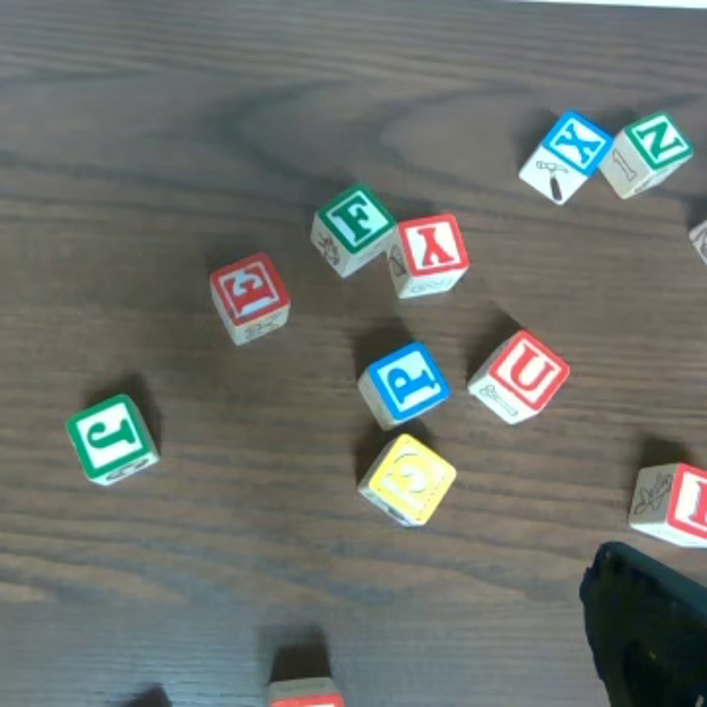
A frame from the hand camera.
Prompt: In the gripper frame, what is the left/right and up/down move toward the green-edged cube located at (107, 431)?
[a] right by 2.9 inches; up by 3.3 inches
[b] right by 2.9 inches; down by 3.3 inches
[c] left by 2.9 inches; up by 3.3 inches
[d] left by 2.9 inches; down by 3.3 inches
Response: d

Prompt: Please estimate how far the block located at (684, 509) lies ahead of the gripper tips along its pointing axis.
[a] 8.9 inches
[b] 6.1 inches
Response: b

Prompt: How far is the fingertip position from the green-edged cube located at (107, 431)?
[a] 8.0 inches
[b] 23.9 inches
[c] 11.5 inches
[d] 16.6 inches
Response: a

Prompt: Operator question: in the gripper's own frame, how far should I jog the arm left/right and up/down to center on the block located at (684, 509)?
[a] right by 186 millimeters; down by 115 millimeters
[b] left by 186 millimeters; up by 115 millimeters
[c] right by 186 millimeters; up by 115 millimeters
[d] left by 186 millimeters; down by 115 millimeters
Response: a

